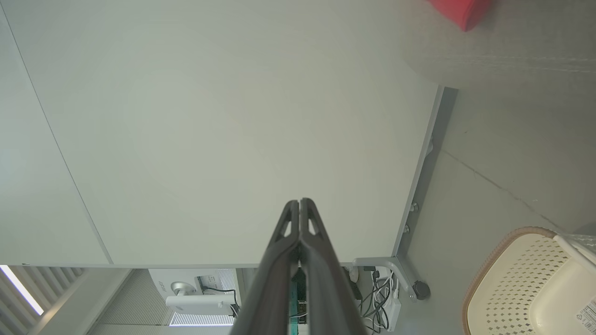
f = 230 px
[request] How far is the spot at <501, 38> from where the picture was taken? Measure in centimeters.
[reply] ~17.6 centimeters
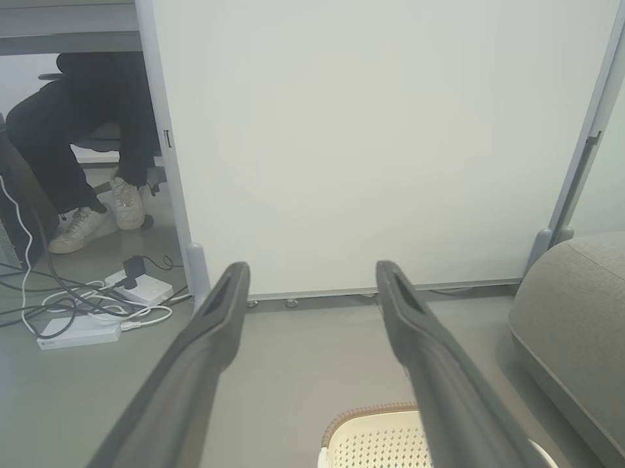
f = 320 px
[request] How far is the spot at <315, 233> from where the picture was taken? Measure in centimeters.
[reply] ~81.2 centimeters
